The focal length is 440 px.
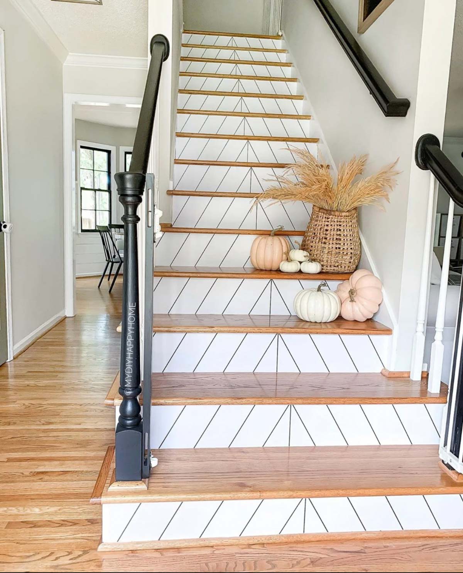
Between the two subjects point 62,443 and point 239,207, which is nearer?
point 62,443

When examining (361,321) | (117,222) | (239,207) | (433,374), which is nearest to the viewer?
(433,374)

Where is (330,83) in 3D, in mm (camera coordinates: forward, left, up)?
(2711, -606, 1247)

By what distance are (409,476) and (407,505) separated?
3.3 inches

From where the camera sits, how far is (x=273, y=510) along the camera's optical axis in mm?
1320

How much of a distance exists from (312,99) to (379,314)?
1.84m

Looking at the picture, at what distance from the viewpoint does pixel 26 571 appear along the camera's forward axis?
4.06 feet

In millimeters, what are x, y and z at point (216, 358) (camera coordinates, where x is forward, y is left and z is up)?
(1764, 59, -288)

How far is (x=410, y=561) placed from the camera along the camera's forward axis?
1.27 m

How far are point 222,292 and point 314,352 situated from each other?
50 cm

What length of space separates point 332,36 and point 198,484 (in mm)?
2596

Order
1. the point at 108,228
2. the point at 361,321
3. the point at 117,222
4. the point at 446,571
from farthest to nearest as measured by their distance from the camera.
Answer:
the point at 117,222 > the point at 108,228 > the point at 361,321 > the point at 446,571

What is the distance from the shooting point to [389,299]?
1.87 m

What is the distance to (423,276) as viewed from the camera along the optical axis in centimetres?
171

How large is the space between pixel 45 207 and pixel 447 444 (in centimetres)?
352

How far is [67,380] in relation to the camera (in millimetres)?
2760

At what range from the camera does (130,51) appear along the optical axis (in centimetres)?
410

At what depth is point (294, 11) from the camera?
3.71m

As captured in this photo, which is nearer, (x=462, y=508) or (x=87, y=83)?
(x=462, y=508)

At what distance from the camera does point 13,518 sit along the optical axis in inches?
58.7

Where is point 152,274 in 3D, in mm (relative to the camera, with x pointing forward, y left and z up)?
(1238, 221, 34)

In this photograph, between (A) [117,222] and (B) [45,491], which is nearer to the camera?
(B) [45,491]

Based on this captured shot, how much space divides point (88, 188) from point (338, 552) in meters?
7.30
